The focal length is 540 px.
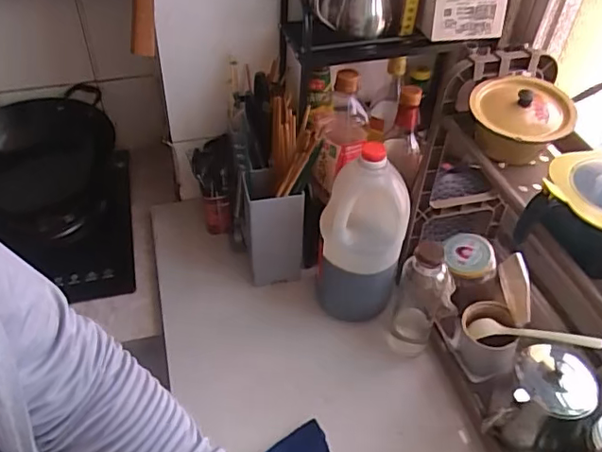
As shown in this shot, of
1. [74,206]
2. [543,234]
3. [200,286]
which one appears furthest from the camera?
[74,206]

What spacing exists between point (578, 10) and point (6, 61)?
3.105 feet

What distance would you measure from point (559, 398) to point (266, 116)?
511mm

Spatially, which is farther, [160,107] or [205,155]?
[160,107]

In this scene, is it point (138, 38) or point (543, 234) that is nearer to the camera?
point (543, 234)

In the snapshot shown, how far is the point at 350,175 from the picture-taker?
708 millimetres

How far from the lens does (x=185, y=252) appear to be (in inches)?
37.58

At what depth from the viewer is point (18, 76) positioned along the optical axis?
1.005 metres

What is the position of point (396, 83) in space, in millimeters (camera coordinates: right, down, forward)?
(159, -238, 917)

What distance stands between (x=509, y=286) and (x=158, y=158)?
0.754 metres

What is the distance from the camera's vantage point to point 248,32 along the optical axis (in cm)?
80.5

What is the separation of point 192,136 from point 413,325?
48.4 centimetres

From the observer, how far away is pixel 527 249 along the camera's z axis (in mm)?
822

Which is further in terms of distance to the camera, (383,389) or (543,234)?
(383,389)

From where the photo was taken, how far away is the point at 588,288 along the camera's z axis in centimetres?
50.4

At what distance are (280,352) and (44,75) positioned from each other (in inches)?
27.26

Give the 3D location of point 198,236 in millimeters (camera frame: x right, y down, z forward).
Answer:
(-186, 20, 975)

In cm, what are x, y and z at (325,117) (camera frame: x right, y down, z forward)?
(3.9, -17.5, 87.8)

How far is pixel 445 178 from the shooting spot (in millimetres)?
873

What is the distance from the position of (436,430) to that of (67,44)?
91.1cm

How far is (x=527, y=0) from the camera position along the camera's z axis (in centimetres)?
78.7

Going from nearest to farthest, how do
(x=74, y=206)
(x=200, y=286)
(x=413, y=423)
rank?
(x=413, y=423) → (x=200, y=286) → (x=74, y=206)

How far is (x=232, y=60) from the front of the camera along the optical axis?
0.833m
